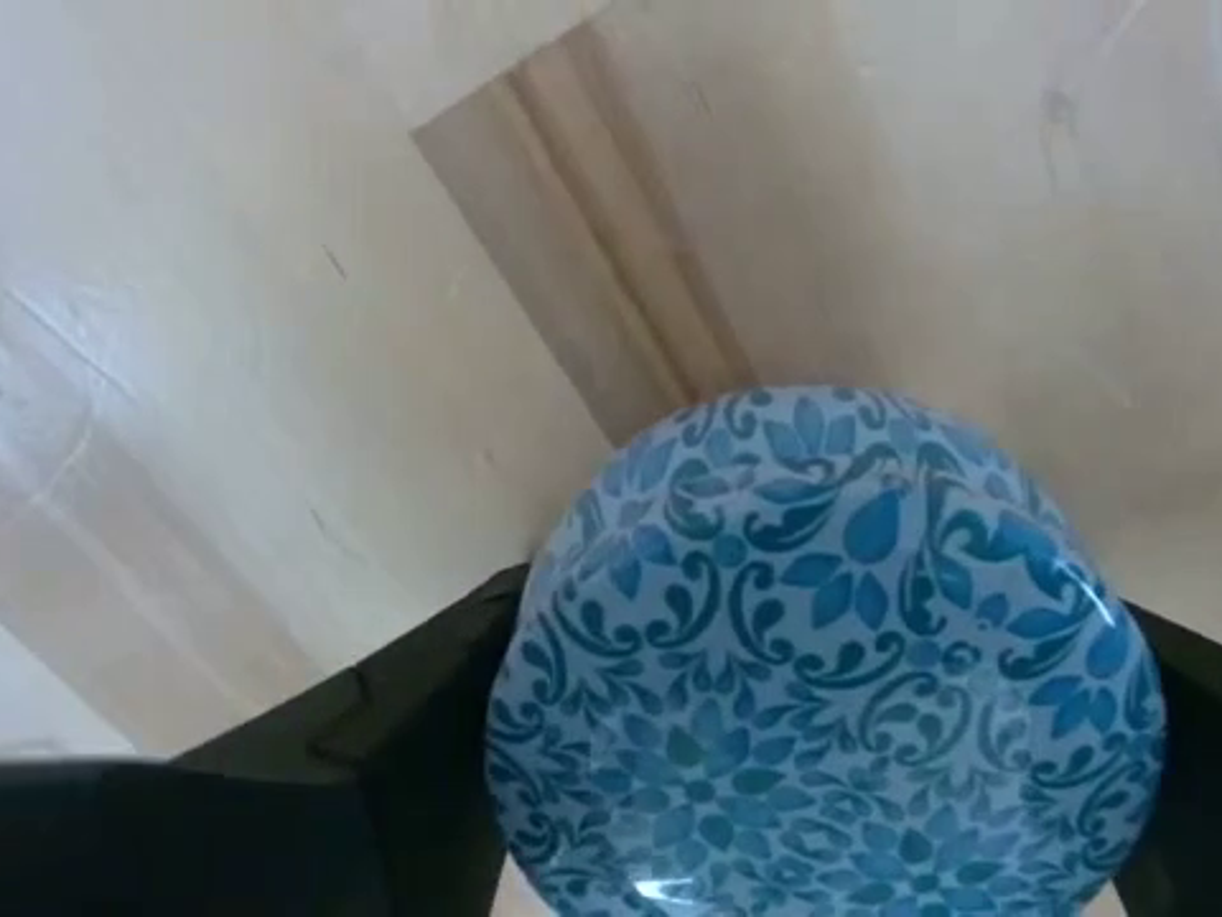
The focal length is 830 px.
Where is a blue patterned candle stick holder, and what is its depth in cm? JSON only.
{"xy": [828, 722], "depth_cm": 6.9}
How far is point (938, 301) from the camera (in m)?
0.095
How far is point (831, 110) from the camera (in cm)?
8.7
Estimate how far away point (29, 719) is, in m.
0.127
